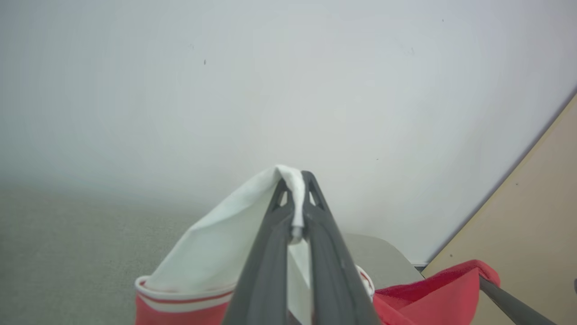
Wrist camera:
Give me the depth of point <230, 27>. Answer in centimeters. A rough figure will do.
Somewhere near 42 cm.

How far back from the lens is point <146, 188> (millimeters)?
I'd estimate 500 mm.

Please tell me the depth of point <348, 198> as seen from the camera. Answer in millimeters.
759 mm or so.

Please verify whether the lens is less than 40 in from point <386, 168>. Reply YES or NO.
YES

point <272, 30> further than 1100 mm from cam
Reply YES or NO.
NO

